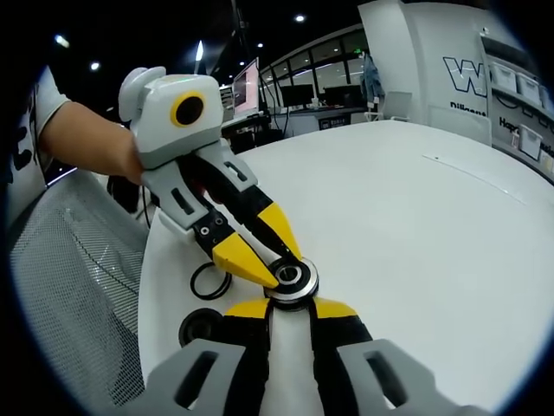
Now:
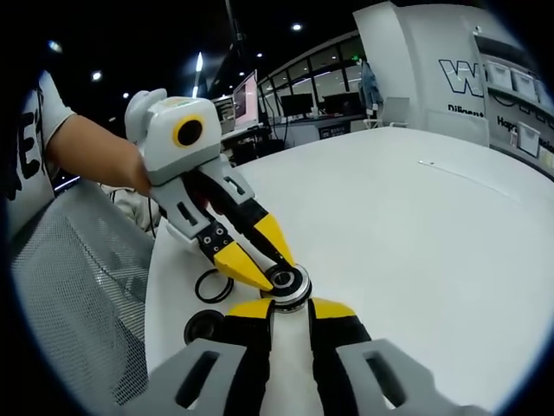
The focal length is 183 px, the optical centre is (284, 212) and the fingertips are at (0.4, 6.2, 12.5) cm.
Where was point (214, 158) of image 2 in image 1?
[213, 142]
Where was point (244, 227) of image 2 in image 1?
[246, 217]
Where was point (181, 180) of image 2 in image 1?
[176, 165]
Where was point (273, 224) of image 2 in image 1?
[279, 214]
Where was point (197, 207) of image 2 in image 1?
[194, 194]
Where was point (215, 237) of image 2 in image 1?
[214, 227]
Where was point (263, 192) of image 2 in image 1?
[265, 181]
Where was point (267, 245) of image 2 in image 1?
[271, 237]
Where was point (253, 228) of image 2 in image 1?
[256, 217]
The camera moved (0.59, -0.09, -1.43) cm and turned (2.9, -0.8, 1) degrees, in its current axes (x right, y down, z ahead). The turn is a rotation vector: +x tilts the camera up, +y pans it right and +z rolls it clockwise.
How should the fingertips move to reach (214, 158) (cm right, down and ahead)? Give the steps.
Same point in image 1: (213, 142)
Lens distortion: too large to triangulate
Depth ≈ 15.5 cm
Right of the camera ≈ -6.5 cm
Down from the camera ≈ -5.0 cm
Offset = (right, down, depth) - fingertips = (-6.5, -5.0, 15.5) - (0.4, 6.2, 12.5) = (-6.9, -11.2, 3.0) cm
Would closing now pinch that exact spot? no
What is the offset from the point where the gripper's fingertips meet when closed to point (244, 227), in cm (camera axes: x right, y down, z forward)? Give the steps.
Same point in image 1: (246, 217)
Lens distortion: small
Corrected for the turn = (246, 217) rotated by (-2.9, 0.8, -1) degrees = (249, 227)
Disparity in x = 249 - 244 = 5 px, too small to triangulate
Depth ≈ 15.4 cm
Right of the camera = (x - centre x) · depth / focal length = (244 - 284) · 15.4 / 183 = -3.4 cm
Down from the camera = (y - centre y) · depth / focal length = (227 - 212) · 15.4 / 183 = 1.3 cm
Offset = (right, down, depth) - fingertips = (-3.4, 1.3, 15.4) - (0.4, 6.2, 12.5) = (-3.8, -4.9, 2.9) cm
Would closing now pinch that exact spot? no
